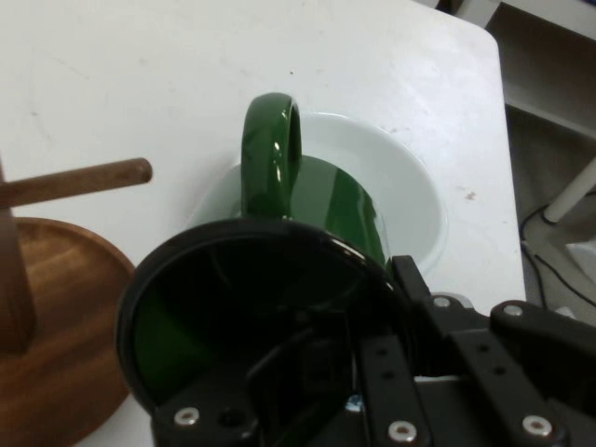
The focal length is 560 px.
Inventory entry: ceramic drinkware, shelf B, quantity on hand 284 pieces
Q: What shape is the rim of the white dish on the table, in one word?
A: Round
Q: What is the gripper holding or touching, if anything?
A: A green mug
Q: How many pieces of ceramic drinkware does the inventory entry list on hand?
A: 284 pieces
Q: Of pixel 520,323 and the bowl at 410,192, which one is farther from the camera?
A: the bowl at 410,192
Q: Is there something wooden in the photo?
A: Yes, there are wooden items on the left side.
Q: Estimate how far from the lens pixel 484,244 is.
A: 47.4 centimeters
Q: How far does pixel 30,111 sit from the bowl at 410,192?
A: 28.0 centimeters
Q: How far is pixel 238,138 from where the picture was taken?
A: 46.0 centimeters
